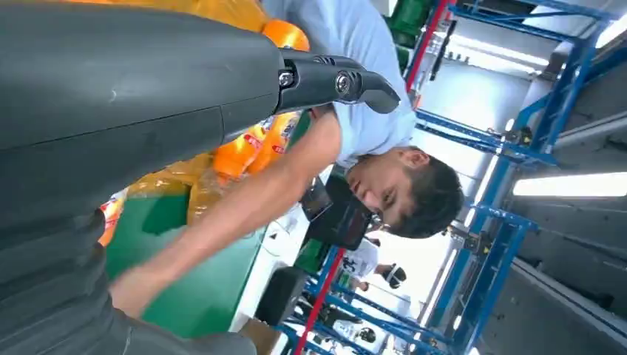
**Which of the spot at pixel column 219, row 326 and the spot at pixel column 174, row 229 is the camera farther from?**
the spot at pixel column 219, row 326

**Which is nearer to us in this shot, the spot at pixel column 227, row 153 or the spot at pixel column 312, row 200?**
the spot at pixel column 227, row 153

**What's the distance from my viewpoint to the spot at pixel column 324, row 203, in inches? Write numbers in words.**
forty inches

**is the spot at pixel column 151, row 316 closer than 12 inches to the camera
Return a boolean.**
false

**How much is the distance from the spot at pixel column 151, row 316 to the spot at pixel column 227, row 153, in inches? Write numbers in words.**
thirteen inches

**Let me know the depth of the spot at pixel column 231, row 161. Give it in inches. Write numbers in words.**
nineteen inches

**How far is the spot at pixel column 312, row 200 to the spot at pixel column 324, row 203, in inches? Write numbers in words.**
three inches

